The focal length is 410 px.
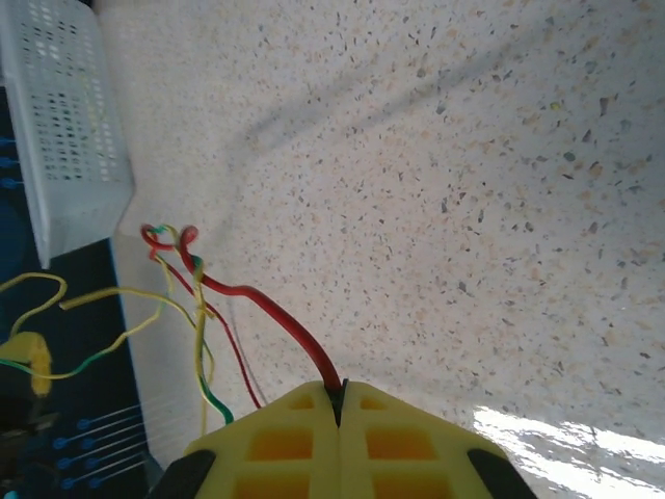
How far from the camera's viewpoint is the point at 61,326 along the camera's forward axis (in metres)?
0.73

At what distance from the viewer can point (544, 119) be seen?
124mm

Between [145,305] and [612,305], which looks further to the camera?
[145,305]

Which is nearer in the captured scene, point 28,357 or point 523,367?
point 523,367

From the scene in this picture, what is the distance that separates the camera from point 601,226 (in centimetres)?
11.6

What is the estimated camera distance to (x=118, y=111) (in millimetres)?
535

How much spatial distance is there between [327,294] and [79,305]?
27.69 inches

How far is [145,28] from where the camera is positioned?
400 millimetres

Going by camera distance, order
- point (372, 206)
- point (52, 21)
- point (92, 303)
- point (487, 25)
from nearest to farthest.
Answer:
point (487, 25), point (372, 206), point (52, 21), point (92, 303)

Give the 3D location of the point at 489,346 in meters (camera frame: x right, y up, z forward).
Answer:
(0.058, -0.035, 0.151)

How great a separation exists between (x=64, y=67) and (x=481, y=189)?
56.9cm

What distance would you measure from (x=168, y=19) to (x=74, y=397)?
2.243 ft

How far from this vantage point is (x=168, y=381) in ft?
1.76

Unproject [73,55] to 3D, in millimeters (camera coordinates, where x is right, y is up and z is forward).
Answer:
(-334, 254, 516)

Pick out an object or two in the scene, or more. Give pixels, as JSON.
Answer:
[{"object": "thin red cable", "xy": [271, 309]}]

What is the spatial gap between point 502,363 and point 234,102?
23.4 centimetres

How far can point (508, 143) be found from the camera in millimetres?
134

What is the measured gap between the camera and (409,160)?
167 millimetres
